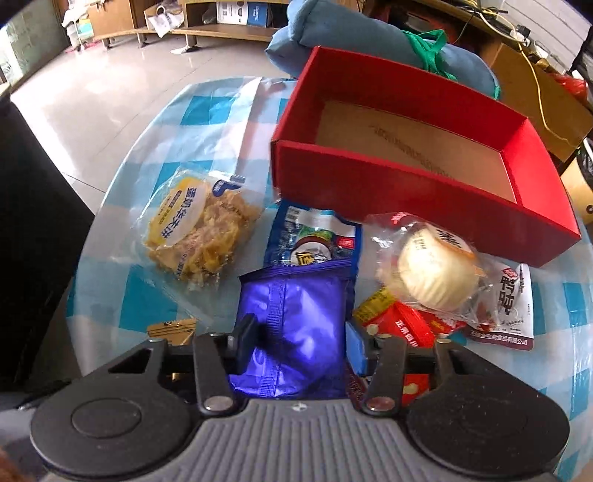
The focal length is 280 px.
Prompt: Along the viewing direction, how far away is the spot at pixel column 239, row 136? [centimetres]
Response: The distance between the lens and the spot at pixel column 239, row 136 is 25.6 centimeters.

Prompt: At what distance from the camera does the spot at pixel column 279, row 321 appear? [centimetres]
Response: The spot at pixel column 279, row 321 is at a depth of 14.1 centimeters.

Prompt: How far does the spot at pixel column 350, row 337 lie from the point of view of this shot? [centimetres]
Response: The spot at pixel column 350, row 337 appears at a camera distance of 11.7 centimeters.

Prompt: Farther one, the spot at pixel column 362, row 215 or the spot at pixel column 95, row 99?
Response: Measured from the camera, the farther of the spot at pixel column 362, row 215 and the spot at pixel column 95, row 99 is the spot at pixel column 95, row 99.

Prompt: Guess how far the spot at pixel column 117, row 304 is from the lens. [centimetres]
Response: From the viewpoint of this photo, the spot at pixel column 117, row 304 is 18.7 centimeters away.

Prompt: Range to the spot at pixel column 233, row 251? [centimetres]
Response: The picture puts the spot at pixel column 233, row 251 at a depth of 19.7 centimeters.

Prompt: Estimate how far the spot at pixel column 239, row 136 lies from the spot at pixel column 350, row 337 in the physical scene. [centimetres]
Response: Measured in 3D, the distance from the spot at pixel column 350, row 337 to the spot at pixel column 239, row 136 is 22.6 centimeters.

